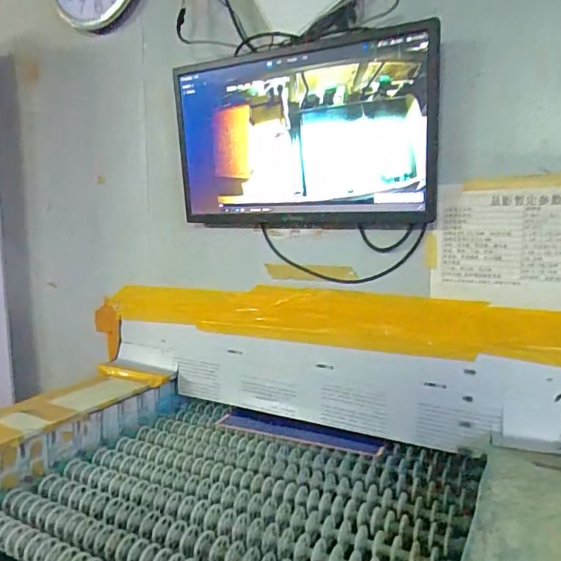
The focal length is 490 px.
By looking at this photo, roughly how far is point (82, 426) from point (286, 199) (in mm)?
599

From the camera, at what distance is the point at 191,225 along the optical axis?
3.705ft

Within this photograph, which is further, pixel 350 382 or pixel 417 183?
pixel 350 382

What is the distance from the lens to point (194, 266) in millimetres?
1186

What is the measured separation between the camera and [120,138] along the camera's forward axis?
1.329m

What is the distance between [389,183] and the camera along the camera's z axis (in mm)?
850

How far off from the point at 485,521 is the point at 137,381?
783 mm

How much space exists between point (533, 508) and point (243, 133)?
785 millimetres

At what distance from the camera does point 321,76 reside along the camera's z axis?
2.873ft

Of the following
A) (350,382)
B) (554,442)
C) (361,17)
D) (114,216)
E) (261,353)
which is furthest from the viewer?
(114,216)

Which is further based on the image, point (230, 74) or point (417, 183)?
point (230, 74)

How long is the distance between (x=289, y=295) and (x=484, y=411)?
0.421m

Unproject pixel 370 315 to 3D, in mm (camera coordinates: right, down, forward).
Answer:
(171, 66, 935)

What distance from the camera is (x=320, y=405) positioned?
1.006 meters

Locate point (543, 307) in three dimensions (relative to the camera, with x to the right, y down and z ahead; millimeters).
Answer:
(422, 44, 797)

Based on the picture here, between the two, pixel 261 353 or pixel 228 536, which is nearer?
pixel 228 536

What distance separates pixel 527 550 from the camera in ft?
1.800

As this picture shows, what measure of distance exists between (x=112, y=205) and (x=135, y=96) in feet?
0.961

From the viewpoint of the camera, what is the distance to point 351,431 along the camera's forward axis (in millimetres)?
971

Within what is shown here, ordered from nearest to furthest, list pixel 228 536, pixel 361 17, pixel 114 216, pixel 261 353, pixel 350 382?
pixel 228 536 → pixel 361 17 → pixel 350 382 → pixel 261 353 → pixel 114 216

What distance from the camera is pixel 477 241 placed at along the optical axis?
2.732 feet

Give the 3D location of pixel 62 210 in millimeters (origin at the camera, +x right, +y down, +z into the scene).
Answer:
(-619, -200, 1396)

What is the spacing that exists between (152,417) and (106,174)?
678 mm
